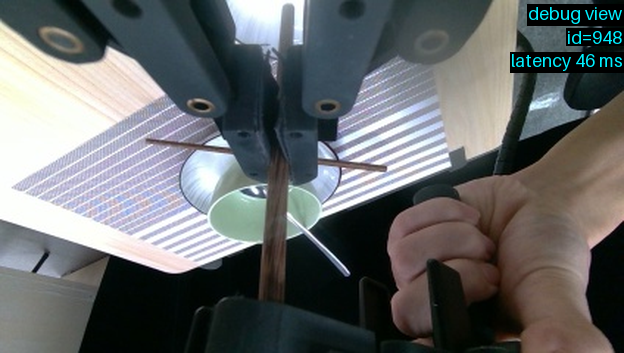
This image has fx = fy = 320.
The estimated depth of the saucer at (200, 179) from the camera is 37 centimetres.
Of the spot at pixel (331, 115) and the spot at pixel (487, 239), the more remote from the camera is the spot at pixel (487, 239).
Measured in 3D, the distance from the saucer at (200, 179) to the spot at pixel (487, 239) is 31 centimetres.
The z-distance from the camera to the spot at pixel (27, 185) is 35 centimetres.
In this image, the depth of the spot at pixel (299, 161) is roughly 9 centimetres.
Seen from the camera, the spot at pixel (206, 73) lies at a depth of 6 centimetres.
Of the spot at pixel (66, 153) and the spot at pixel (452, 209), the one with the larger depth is the spot at pixel (66, 153).
